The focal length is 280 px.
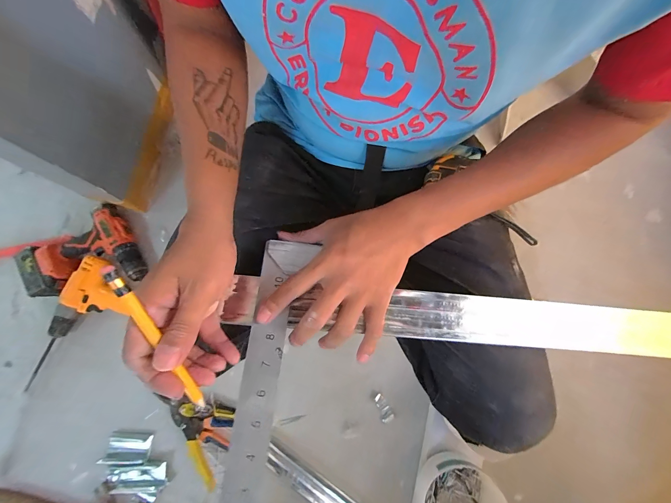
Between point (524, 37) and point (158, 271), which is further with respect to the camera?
point (158, 271)

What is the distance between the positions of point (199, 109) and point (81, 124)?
0.363m

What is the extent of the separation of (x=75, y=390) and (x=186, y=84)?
744 mm

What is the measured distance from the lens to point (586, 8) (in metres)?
0.161

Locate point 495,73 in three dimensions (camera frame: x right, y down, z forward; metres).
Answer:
(0.118, -0.132, 0.208)

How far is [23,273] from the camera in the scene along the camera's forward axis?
60.4 cm

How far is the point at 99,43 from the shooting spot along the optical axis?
0.501m

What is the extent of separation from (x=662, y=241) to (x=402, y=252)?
2.846 ft

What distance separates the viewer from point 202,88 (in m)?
0.289

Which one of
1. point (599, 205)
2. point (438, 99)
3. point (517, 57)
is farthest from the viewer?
point (599, 205)

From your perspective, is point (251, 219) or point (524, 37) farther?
point (251, 219)

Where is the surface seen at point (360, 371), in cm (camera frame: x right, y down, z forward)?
(5.5, 26.6, 62.3)

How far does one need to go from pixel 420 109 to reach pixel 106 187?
0.606 m

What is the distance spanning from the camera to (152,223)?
0.663 m

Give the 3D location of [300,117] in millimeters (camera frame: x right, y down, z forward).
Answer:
(-45, -172, 363)

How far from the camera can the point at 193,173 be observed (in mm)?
271

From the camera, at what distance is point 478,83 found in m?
0.221

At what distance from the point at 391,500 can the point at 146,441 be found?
1.715 ft

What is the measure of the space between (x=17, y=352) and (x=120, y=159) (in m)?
0.503

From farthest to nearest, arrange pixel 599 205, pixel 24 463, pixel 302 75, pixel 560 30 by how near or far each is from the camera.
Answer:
pixel 599 205 → pixel 24 463 → pixel 302 75 → pixel 560 30

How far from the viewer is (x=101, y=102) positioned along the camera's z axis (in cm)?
51.6

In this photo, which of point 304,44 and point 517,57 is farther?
point 304,44

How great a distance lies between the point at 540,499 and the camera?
0.548 meters
